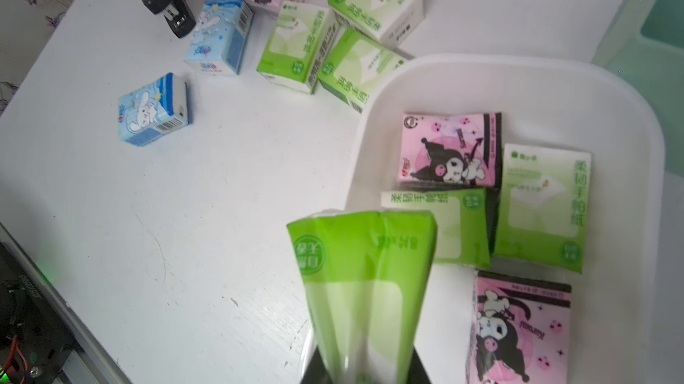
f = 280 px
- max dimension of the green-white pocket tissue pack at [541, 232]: 71 mm.
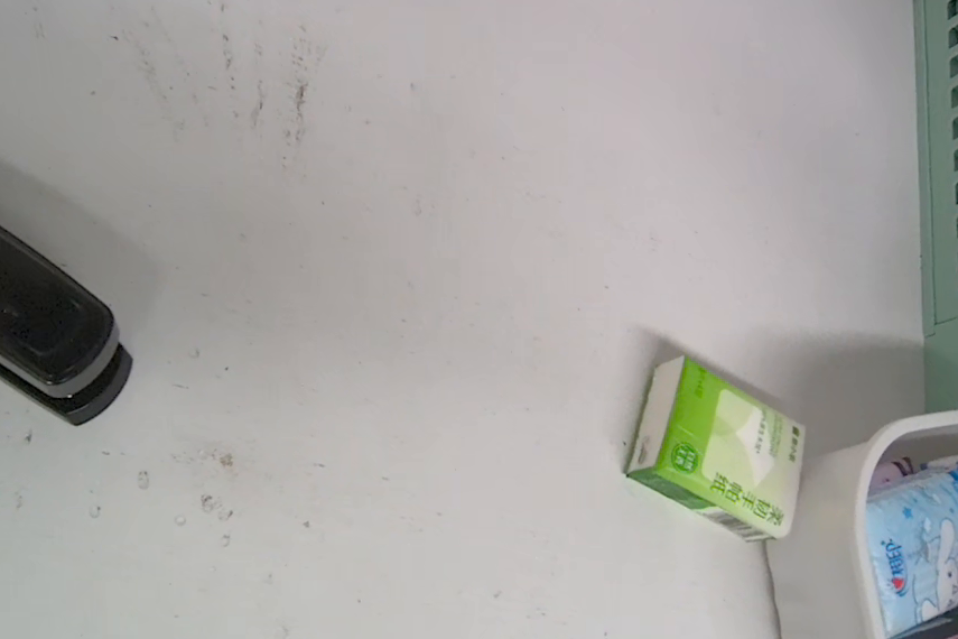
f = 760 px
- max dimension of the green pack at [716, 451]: 78 mm.
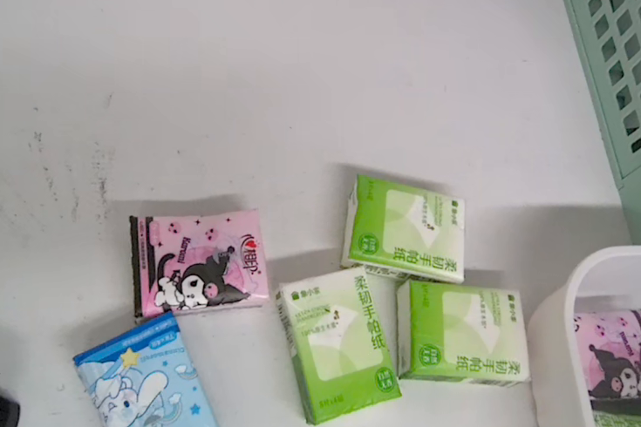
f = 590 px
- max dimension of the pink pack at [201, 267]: 71 mm.
